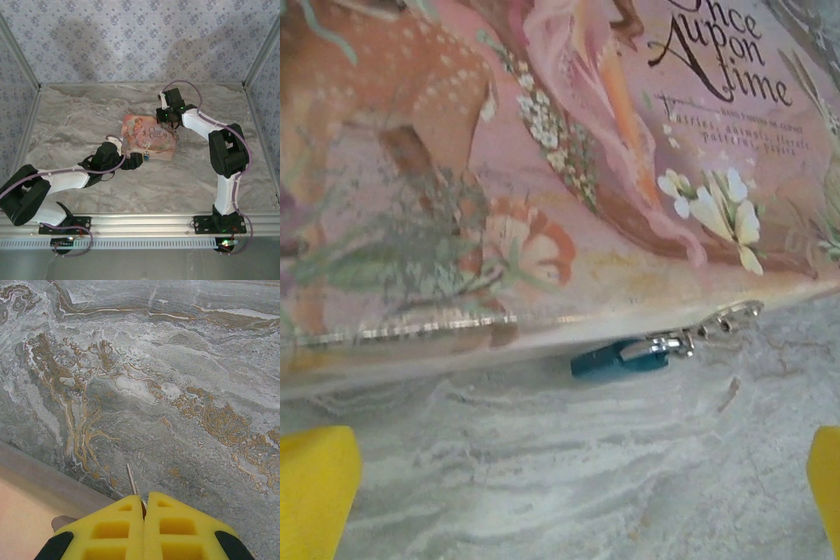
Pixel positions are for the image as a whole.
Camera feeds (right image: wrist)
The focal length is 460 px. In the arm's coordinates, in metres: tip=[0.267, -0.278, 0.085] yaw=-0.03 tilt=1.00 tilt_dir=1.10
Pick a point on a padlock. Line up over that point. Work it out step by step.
Padlock: at (608, 363)
Spot straight below the gripper: (462, 464)
Error right in the image ≈ 0.037 m
Error up in the image ≈ 0.032 m
Image right, in the arm's axes = (cos(yaw), sin(yaw)) = (cos(-0.03), sin(-0.03)) = (1.000, -0.030)
Image up, in the arm's axes = (-sin(yaw), cos(yaw)) = (0.030, 1.000)
Move = error right * image right + error up * image up = 0.037 * (1.000, -0.030) + 0.032 * (0.030, 1.000) = (0.038, 0.031) m
Target = tip + move = (0.267, -0.278) + (0.038, 0.031) = (0.305, -0.247) m
Distance to move = sqrt(0.038^2 + 0.031^2) = 0.049 m
Lined up before moving (within 0.02 m)? 0.049 >= 0.02, so no
